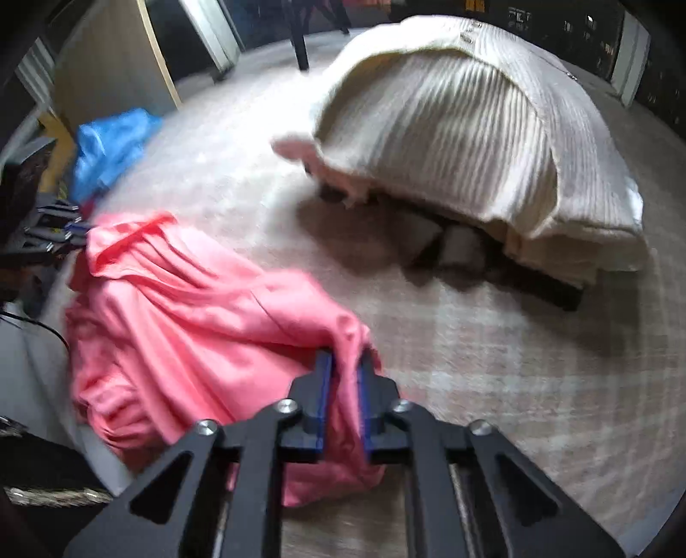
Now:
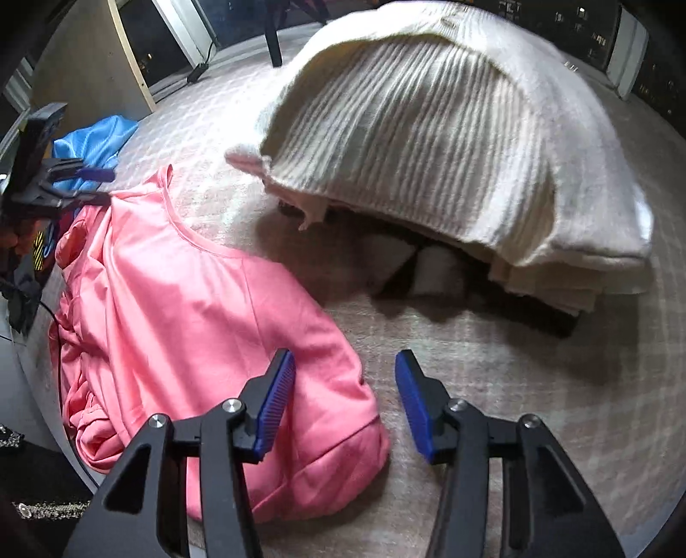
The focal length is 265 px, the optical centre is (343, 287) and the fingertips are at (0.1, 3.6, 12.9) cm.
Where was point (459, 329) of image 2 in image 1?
[481, 297]
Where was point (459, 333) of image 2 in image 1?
[481, 300]
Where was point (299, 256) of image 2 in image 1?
[337, 235]
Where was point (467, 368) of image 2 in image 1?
[489, 331]
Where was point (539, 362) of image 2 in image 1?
[551, 330]
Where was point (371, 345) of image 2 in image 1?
[403, 310]
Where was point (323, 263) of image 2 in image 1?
[360, 241]
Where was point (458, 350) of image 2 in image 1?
[480, 315]
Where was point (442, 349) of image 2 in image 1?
[466, 313]
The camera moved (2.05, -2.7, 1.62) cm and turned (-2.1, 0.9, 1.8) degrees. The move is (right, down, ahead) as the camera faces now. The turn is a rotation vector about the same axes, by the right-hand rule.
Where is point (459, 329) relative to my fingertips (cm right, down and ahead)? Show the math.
In image 1: (481, 297)
Lens distortion: large, but it mostly cancels out here
Without the rotation = (481, 297) rotated by (2.1, -0.9, -1.8) degrees = (476, 283)
Parallax in y = 283 - 329 = -46 px
Pixels from centre = 283 - 287 = -4 px
Depth = (focal length · move down - pixels from centre · move ahead) / parallax = (265 · (-2.7) - (-4) · 1.62) / (-46) = (-715.5 - (-6.48)) / (-46) = -709.02 / (-46) = 15.4 cm
Right of the camera ≈ 7.4 cm
Down from the camera ≈ 2.7 cm
From the fingertips = (right, down, depth) - fingertips = (7.4, 2.7, 15.4) - (0.1, 3.6, 12.9) = (7.3, -0.9, 2.5) cm
Between the fingers? no
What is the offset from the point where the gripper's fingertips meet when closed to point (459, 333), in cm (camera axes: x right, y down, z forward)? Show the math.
In image 1: (481, 300)
Lens distortion: large, but it mostly cancels out here
Without the rotation = (481, 300) rotated by (2.1, -0.9, -1.8) degrees = (476, 286)
Parallax in y = 286 - 333 = -47 px
Pixels from centre = 286 - 287 = -1 px
Depth = (focal length · move down - pixels from centre · move ahead) / parallax = (265 · (-2.7) - (-1) · 1.62) / (-47) = (-715.5 - (-1.62)) / (-47) = -713.88 / (-47) = 15.2 cm
Right of the camera ≈ 7.3 cm
Down from the camera ≈ 2.9 cm
From the fingertips = (right, down, depth) - fingertips = (7.3, 2.9, 15.2) - (0.1, 3.6, 12.9) = (7.2, -0.7, 2.3) cm
Between the fingers? no
